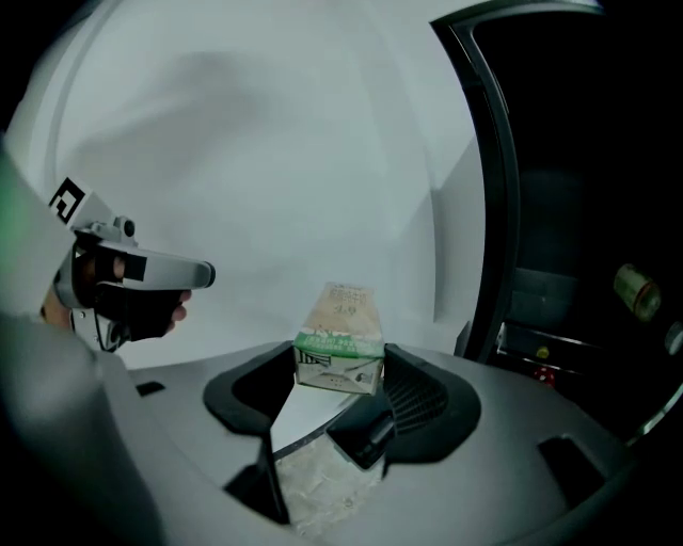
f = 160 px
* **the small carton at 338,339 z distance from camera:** 9 centimetres
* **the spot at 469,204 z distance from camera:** 38 centimetres
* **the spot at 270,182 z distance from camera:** 31 centimetres
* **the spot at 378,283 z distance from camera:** 55 centimetres
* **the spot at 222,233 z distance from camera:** 27 centimetres
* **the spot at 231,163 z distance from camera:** 26 centimetres
